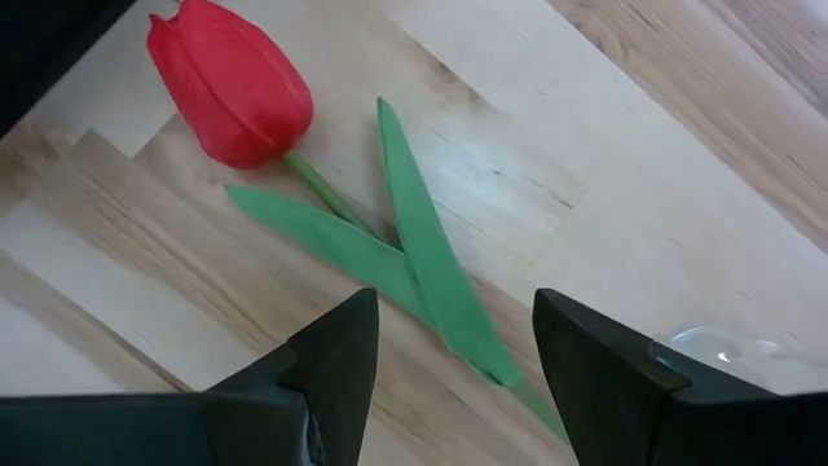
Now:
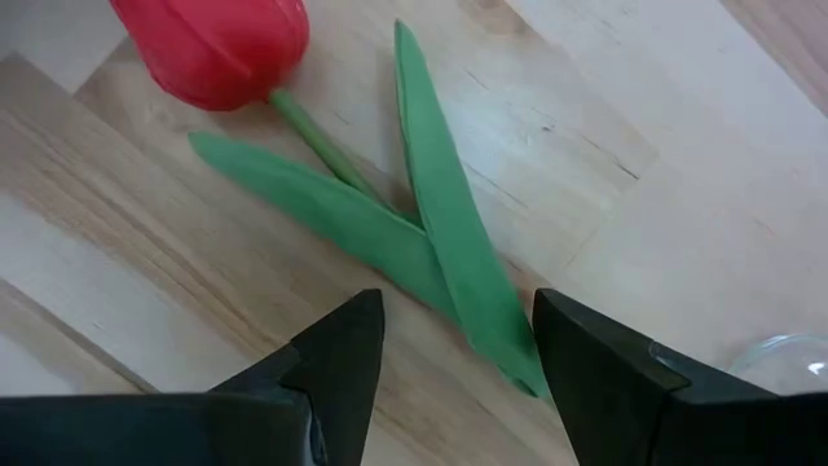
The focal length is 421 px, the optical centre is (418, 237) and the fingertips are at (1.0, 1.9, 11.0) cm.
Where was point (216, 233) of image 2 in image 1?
[239, 260]
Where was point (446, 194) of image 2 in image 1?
[419, 224]
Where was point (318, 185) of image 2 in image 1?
[321, 220]
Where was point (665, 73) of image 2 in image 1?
[589, 128]
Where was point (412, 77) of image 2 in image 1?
[391, 139]
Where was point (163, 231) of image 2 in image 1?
[197, 259]
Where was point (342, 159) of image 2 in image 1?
[340, 202]
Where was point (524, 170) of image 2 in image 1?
[481, 204]
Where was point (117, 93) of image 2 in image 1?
[164, 157]
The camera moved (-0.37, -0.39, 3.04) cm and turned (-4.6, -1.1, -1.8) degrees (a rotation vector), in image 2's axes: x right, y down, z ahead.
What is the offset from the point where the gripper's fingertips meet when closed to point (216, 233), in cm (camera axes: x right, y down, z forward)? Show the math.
In image 1: (239, 260)
Lens distortion: small
Corrected for the turn = (239, 260) rotated by (4.6, 1.1, 1.8) degrees = (248, 221)
Shift in x = 248 − 216 = 32 px
Pixels from centre = 248 − 418 = -170 px
Depth = (focal length × move right − pixels from centre × move ahead) / shift = (421 × (-0.37) − (-170) × 3.04) / 32 = (-155.77 − (-516.8)) / 32 = 361.03 / 32 = 11.3 cm
Right of the camera = (x − centre x) × depth / focal length = (216 − 418) × 11.3 / 421 = -5.4 cm
Down from the camera = (y − centre y) × depth / focal length = (233 − 237) × 11.3 / 421 = -0.1 cm
From the fingertips = (right, down, depth) − fingertips = (-5.4, -0.1, 11.3) − (1.0, 1.9, 11.0) = (-6.4, -2.0, 0.3) cm
Between the fingers? no
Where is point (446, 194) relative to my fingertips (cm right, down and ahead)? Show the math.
In image 1: (419, 224)
Lens distortion: small
Corrected for the turn = (419, 224) rotated by (4.6, 1.1, 1.8) degrees = (428, 190)
Shift in x = 428 − 446 = -18 px
Pixels from centre = 428 − 418 = 10 px
Depth = (focal length × move right − pixels from centre × move ahead) / shift = (421 × (-0.37) − 10 × 3.04) / (-18) = (-155.77 − 30.4) / (-18) = -186.17 / (-18) = 10.3 cm
Right of the camera = (x − centre x) × depth / focal length = (446 − 418) × 10.3 / 421 = 0.7 cm
Down from the camera = (y − centre y) × depth / focal length = (194 − 237) × 10.3 / 421 = -1.1 cm
From the fingertips = (right, down, depth) − fingertips = (0.7, -1.1, 10.3) − (1.0, 1.9, 11.0) = (-0.3, -3.0, -0.7) cm
Between the fingers? no
